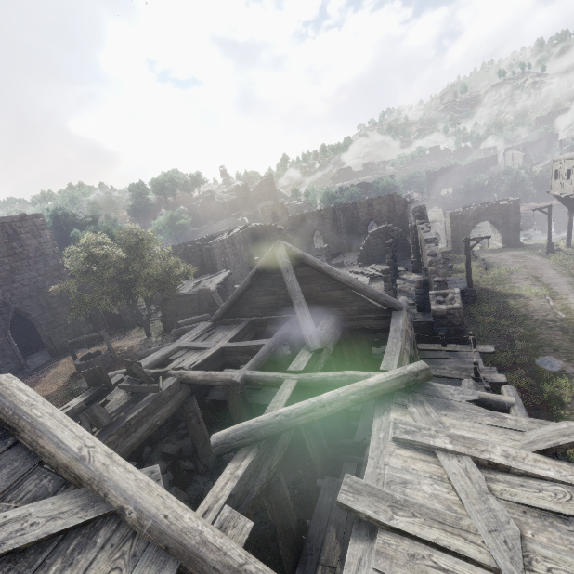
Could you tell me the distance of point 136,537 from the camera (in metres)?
3.13

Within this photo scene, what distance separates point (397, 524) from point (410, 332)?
817 cm

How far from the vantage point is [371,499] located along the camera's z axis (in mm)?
4216

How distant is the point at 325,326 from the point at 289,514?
5.77 m

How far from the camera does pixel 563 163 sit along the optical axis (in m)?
24.5

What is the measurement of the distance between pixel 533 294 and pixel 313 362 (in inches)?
743

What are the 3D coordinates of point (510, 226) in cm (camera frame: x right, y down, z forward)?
(2743, -745, 3632)

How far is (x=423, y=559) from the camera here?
3.59 m

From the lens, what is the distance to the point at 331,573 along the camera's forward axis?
20.3 ft

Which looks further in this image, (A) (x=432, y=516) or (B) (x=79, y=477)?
(A) (x=432, y=516)

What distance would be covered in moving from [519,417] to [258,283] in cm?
957

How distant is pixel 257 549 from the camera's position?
27.1 feet

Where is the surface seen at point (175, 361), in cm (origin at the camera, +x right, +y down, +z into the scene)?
(-417, 280, 1113)

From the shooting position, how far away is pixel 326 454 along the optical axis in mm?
8759

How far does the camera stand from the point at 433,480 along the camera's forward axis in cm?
455

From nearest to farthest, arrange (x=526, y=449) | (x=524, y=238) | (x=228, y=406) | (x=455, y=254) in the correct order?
(x=526, y=449) < (x=228, y=406) < (x=455, y=254) < (x=524, y=238)

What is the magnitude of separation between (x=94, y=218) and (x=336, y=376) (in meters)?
48.4

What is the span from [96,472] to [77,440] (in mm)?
469

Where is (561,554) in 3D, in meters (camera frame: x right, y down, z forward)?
(3.27, 3.18, 3.55)

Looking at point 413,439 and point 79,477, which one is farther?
point 413,439

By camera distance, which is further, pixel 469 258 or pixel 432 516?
pixel 469 258

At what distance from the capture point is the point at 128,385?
8.43 m

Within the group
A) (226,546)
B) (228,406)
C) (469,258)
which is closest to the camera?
(226,546)
